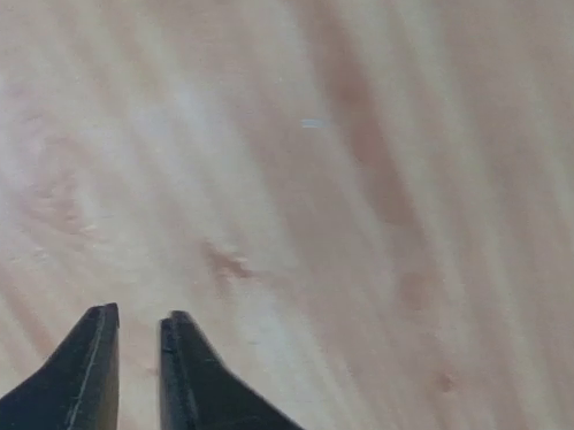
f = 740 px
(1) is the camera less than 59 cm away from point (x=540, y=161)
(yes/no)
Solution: yes
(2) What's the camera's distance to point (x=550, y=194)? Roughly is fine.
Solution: Estimated at 29 cm.
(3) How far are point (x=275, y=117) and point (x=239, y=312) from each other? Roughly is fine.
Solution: About 8 cm.
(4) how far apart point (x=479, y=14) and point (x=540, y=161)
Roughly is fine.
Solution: I get 6 cm.
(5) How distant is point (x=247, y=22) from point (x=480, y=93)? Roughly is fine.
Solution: Estimated: 8 cm.
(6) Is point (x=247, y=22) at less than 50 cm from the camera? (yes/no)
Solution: yes
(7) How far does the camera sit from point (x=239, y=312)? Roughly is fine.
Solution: The depth is 29 cm.
